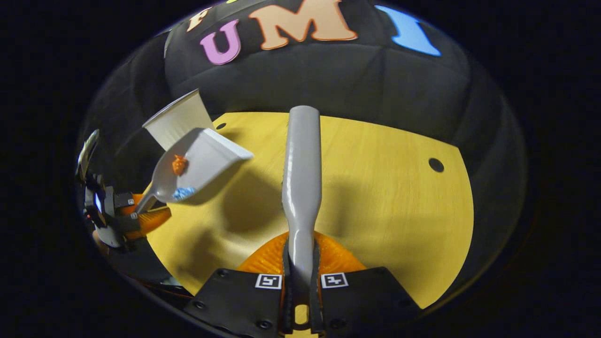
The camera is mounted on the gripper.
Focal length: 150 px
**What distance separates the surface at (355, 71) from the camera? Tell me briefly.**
Around 262 millimeters.

